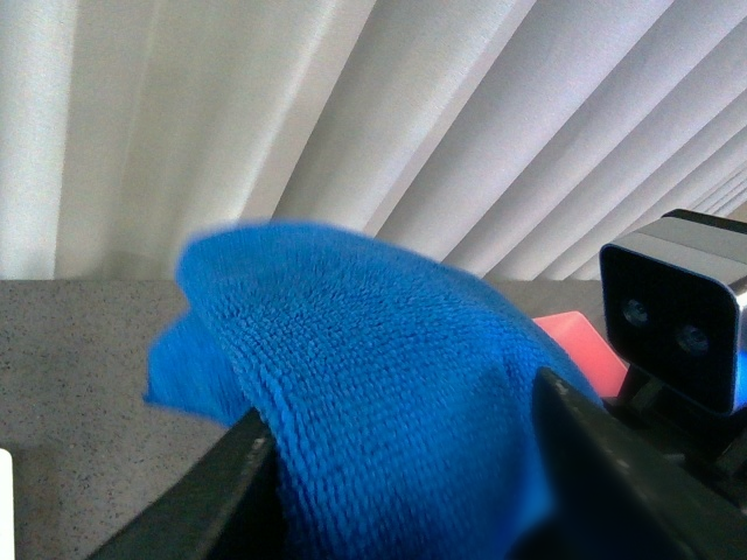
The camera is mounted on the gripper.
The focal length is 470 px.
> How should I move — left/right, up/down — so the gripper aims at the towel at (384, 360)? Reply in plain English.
To face the towel at (384, 360) head-on, the hand should translate 7 mm to the left and 11 mm up.
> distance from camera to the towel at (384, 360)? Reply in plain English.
The z-distance from the camera to the towel at (384, 360) is 92 mm.
